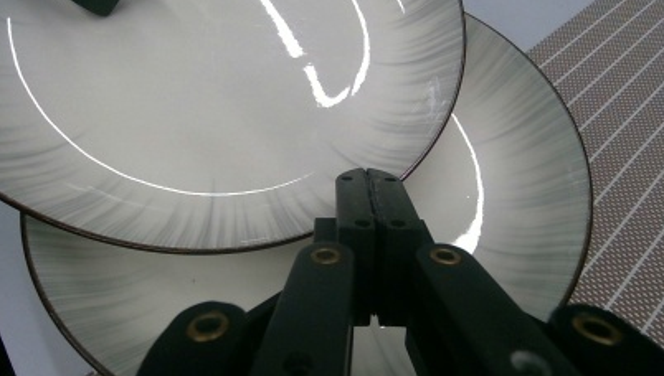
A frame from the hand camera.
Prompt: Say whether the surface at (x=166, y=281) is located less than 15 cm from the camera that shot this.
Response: yes

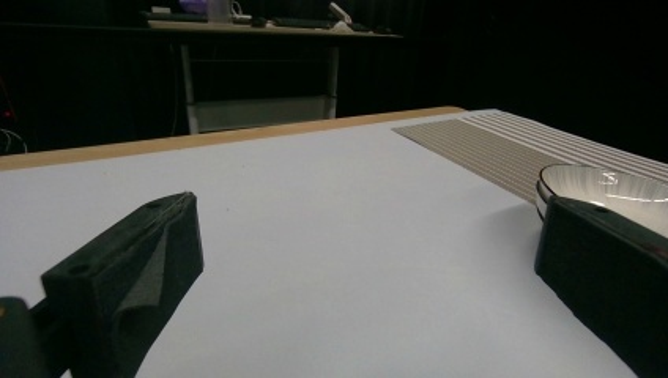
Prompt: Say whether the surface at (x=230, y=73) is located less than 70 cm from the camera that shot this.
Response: no

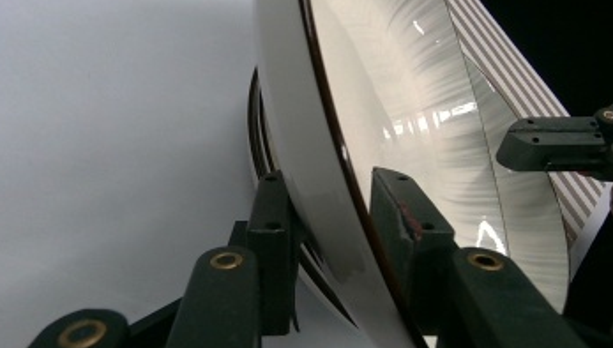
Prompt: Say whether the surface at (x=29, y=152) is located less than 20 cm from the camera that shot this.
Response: yes

